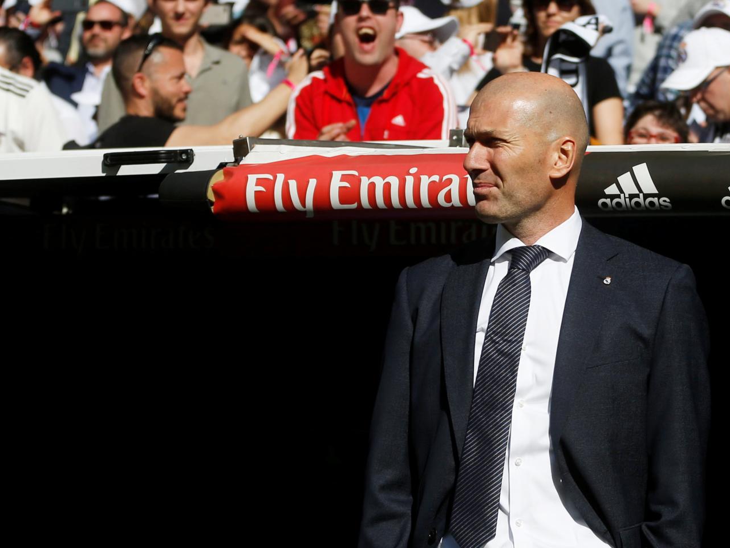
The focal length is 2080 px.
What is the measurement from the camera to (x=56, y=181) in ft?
23.5

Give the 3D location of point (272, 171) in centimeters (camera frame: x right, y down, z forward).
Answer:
(-25, -28, 561)

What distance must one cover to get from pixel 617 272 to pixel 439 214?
1.57 m

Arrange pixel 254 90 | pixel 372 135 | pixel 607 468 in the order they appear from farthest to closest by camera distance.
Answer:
1. pixel 254 90
2. pixel 372 135
3. pixel 607 468

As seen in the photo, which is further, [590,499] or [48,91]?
[48,91]

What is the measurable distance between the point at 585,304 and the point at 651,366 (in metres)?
0.17

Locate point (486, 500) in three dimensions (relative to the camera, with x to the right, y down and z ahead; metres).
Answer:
(0.22, 0.40, 3.70)

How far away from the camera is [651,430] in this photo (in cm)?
374

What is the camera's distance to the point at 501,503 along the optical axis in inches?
147

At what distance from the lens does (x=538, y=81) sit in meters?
3.79

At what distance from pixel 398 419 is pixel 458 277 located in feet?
1.00

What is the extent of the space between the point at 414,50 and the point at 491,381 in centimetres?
623

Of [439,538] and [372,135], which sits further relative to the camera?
[372,135]

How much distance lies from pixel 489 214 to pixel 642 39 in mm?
6250

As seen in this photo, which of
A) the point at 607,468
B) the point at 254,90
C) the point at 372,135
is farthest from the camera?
the point at 254,90

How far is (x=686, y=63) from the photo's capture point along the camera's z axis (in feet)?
29.6

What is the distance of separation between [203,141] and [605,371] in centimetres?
545

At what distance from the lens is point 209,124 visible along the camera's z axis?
382 inches

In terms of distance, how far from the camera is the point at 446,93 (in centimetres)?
849

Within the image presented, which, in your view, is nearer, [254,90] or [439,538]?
[439,538]

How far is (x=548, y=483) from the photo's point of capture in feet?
12.1

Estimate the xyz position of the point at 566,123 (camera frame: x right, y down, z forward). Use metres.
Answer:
(0.37, -0.28, 3.81)

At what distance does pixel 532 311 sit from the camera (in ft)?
12.6
